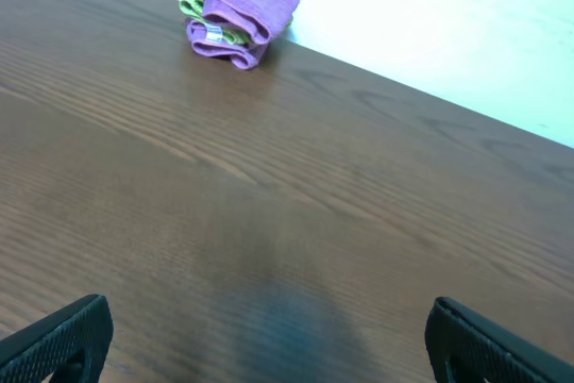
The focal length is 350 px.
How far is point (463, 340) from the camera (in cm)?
7.8
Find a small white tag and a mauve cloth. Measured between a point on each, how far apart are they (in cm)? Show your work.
Small white tag: pixel (215, 33), depth ≈ 44.0 cm
Mauve cloth: pixel (262, 16), depth ≈ 41.3 cm
Difference across the image ≈ 6.1 cm
Depth difference = 44.0 − 41.3 = 2.7 cm
Total distance = √(difference across the image² + depth difference²) = √(6.1² + 2.7²) = 6.7 cm
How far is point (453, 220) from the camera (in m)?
0.363
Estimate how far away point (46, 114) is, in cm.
31.4
